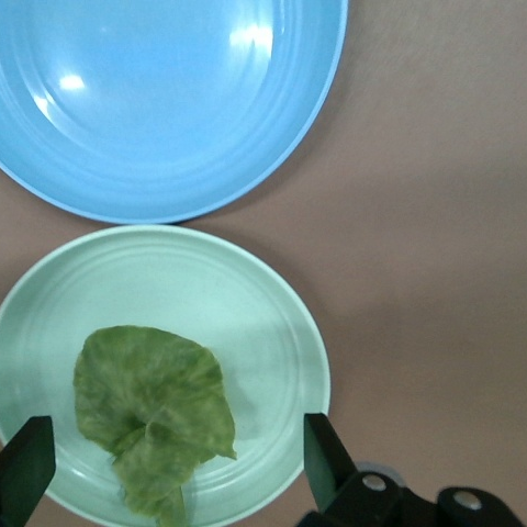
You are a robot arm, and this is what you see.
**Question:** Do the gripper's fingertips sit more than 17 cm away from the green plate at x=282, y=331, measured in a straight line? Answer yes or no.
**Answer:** No.

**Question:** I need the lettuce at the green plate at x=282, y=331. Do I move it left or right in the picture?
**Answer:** Right.

